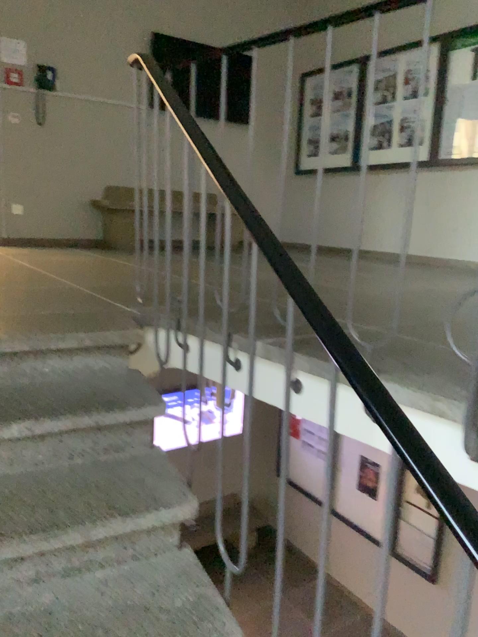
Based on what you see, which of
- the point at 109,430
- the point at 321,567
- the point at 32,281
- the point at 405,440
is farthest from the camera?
the point at 32,281

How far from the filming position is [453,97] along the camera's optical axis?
14.9ft

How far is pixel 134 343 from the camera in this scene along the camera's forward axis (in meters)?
1.88

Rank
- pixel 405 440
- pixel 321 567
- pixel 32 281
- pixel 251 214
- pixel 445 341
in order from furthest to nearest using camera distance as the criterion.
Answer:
pixel 32 281
pixel 445 341
pixel 251 214
pixel 321 567
pixel 405 440

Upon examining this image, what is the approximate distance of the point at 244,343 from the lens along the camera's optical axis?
1934 millimetres

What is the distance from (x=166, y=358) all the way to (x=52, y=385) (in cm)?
45

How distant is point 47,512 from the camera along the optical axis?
1314mm

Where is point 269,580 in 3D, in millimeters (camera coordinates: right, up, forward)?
(67, -583, 1154)

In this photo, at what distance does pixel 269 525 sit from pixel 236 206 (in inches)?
27.6

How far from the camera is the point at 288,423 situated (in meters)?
1.00

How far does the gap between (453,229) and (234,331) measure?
134 inches

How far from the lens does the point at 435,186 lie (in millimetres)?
4781

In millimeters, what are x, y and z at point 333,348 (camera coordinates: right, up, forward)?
(145, -56, 804)

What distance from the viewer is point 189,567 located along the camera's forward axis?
1.36 metres

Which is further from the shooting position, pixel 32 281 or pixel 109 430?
pixel 32 281

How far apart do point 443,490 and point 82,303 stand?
1.87 meters

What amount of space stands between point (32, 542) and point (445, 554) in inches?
37.8

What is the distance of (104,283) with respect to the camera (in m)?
2.89

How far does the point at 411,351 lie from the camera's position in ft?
5.51

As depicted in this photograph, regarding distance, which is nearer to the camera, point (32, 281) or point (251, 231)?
point (251, 231)

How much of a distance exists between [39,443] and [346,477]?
0.99 m

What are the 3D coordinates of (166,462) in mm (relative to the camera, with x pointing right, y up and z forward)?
(-210, -446, 1564)

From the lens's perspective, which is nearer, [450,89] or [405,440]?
[405,440]
